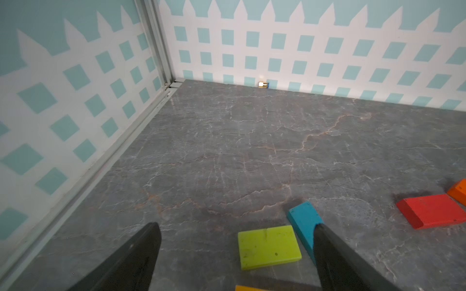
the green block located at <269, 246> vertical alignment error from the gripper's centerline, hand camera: 75 millimeters down
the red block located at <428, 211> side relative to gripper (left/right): right
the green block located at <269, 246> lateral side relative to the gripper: right
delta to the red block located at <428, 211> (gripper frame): 227 millimeters right, 67 millimeters down, 73 millimeters forward
